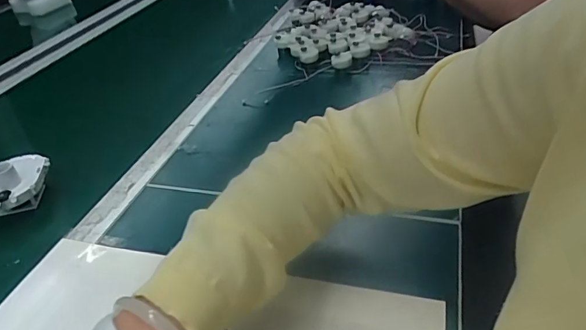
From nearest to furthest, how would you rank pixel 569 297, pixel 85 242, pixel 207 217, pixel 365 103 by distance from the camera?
pixel 569 297
pixel 207 217
pixel 365 103
pixel 85 242

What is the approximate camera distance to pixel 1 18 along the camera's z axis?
113.7 cm

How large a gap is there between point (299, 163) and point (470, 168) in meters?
0.11

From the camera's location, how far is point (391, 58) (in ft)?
2.40

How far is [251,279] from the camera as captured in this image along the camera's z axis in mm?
285

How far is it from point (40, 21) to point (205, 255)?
113.7 cm

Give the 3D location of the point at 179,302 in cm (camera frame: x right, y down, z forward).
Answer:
(-6.5, 7.9, 25.8)

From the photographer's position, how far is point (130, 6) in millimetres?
1160

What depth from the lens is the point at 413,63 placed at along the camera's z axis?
2.349 ft

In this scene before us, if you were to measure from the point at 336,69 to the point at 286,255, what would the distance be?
0.44 meters

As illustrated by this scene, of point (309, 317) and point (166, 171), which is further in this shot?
point (166, 171)

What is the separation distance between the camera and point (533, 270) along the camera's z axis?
0.25 metres

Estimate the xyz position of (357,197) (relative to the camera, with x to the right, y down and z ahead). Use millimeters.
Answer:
(48, 24, 339)

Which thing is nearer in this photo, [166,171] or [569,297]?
[569,297]

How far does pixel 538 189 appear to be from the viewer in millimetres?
249

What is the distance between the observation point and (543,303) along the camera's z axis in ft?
0.78

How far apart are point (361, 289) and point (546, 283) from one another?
16.8cm

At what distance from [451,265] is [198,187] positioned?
0.910 ft

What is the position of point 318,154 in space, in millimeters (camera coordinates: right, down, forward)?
(18, -7, 331)

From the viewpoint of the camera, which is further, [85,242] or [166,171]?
[166,171]

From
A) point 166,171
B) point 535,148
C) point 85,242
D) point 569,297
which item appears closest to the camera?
point 569,297

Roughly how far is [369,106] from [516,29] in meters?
0.11

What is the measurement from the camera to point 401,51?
73.9 centimetres
